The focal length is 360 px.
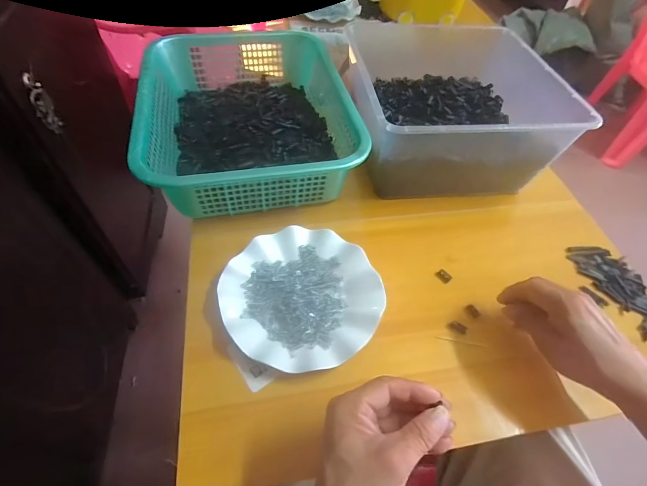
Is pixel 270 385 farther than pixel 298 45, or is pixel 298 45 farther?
pixel 298 45

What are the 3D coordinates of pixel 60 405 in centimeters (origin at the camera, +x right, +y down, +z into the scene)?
(-46.3, 28.5, 62.5)

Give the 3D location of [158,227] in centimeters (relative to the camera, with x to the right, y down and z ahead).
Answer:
(-48.7, -4.6, 105.1)

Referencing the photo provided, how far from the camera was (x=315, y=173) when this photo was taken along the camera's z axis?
1.508 feet

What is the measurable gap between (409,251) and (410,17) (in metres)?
0.710

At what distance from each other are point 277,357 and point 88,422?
0.553 metres

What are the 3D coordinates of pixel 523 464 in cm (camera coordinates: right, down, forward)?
(21.4, 23.8, 38.1)

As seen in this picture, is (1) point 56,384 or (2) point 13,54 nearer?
(2) point 13,54

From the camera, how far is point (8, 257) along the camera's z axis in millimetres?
539

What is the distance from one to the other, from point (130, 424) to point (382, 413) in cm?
75.6

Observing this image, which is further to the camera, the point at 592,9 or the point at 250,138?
the point at 592,9

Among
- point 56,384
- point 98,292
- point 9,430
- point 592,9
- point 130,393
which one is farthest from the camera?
point 592,9

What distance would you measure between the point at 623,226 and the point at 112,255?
194.4cm

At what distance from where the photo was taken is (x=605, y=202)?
159.7 centimetres

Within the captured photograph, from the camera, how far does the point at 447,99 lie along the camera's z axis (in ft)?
2.044

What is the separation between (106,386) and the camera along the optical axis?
2.411 feet

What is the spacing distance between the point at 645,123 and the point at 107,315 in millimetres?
1859

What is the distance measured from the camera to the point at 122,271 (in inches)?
31.76

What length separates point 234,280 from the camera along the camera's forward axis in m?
0.423

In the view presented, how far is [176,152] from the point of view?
1.844ft

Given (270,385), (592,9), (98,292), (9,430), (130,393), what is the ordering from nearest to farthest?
(270,385), (9,430), (98,292), (130,393), (592,9)

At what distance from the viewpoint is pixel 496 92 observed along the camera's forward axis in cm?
63.9

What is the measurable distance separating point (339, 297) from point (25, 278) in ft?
1.697
